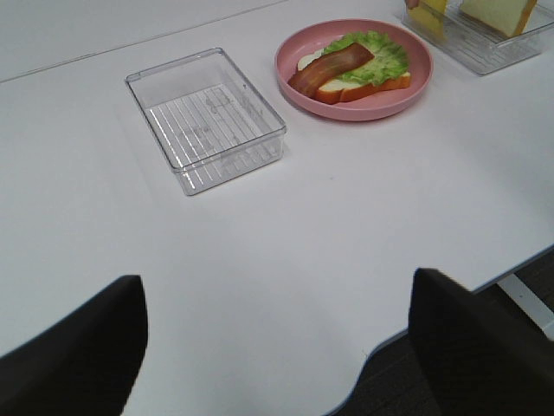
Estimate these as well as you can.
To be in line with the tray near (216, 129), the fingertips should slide 6.8 cm to the left.
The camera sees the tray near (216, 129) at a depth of 53.9 cm.
